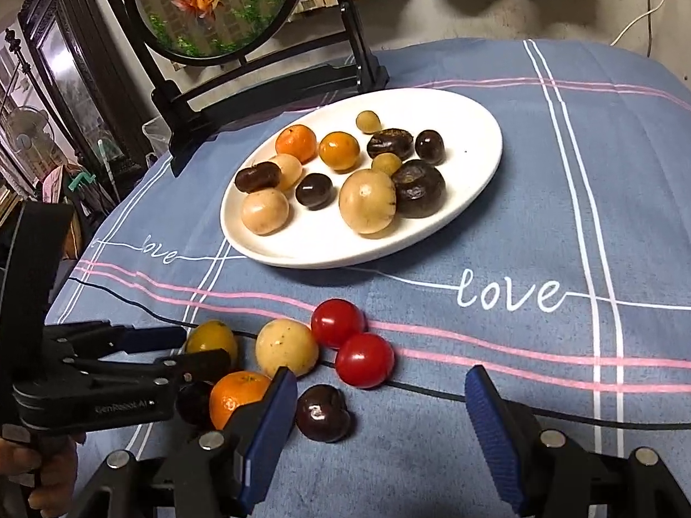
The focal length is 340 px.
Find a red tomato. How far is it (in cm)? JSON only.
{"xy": [364, 363], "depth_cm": 17.4}
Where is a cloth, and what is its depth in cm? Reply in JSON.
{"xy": [623, 272], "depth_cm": 17.1}
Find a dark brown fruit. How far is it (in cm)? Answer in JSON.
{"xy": [324, 418], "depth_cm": 16.4}
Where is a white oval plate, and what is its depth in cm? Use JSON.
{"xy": [314, 240], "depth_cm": 26.0}
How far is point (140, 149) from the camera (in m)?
1.201
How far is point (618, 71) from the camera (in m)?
0.295
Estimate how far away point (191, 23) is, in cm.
31.7
